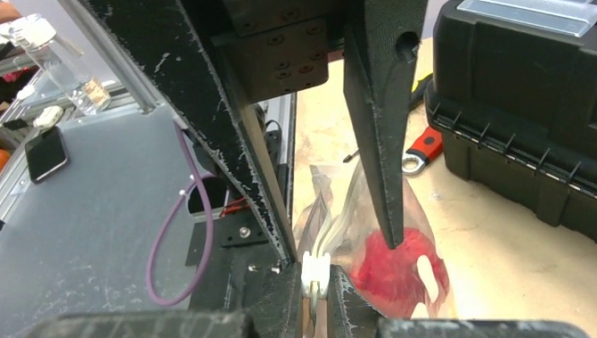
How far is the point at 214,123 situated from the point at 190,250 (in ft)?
1.400

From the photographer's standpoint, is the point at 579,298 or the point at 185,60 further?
the point at 579,298

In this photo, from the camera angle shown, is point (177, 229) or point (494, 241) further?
point (177, 229)

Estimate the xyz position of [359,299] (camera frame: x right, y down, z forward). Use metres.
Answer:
(0.016, 0.034, 0.099)

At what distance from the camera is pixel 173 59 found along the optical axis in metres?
0.103

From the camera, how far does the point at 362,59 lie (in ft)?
0.388

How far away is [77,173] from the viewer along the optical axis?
28.16 inches

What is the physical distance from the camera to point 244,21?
0.405 ft

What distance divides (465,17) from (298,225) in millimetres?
293

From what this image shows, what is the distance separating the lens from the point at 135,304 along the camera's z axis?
1.580 feet

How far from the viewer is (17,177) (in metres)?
0.779

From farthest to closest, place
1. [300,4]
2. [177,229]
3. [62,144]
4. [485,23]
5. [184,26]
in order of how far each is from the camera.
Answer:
[62,144]
[177,229]
[485,23]
[300,4]
[184,26]

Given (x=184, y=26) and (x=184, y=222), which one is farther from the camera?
(x=184, y=222)

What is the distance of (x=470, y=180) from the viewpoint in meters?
0.448

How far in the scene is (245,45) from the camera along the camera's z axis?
134mm

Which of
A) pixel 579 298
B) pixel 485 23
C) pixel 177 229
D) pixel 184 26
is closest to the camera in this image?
pixel 184 26

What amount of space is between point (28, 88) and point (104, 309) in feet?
3.178

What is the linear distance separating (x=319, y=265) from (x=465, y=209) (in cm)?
35.0

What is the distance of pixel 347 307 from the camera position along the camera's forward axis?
0.092 m

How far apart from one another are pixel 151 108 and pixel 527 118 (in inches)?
26.80

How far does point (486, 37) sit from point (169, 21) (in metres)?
0.287

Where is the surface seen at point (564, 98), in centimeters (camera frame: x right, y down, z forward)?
(19.7, -5.2, 27.3)

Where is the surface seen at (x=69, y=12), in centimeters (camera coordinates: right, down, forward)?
(-36.3, -24.9, 63.6)
